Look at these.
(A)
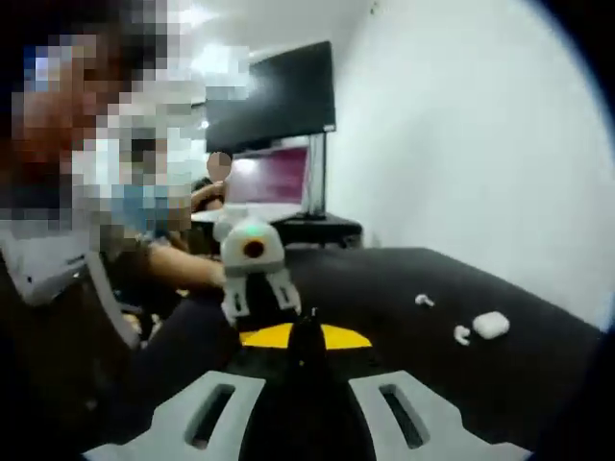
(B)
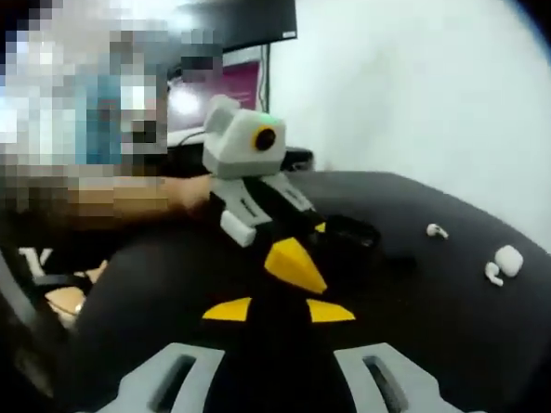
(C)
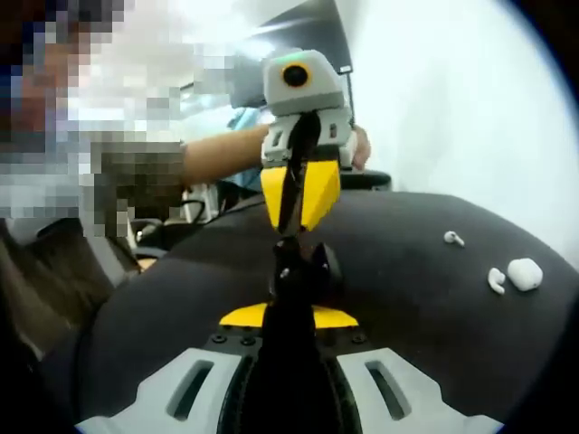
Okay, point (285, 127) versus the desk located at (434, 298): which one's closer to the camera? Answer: The desk located at (434, 298).
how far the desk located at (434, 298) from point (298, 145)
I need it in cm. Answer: Roughly 17.8 cm.
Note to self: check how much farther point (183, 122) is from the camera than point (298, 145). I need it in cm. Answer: Roughly 217.3 cm.
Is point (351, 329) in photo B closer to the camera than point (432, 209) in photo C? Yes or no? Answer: Yes.
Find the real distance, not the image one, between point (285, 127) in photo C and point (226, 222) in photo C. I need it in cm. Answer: Roughly 22.3 cm.
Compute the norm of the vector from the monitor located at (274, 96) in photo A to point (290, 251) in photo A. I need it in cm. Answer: Roughly 54.8 cm.
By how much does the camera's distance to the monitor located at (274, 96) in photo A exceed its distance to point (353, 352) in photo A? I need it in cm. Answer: Roughly 52.5 cm.
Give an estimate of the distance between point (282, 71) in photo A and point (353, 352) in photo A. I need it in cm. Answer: Roughly 80.7 cm.
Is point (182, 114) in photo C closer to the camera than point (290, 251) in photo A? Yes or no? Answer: No.
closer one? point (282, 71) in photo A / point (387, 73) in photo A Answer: Point (282, 71) in photo A.
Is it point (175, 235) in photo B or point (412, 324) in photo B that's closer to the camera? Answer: Point (412, 324) in photo B.
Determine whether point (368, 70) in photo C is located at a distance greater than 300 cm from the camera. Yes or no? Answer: No.
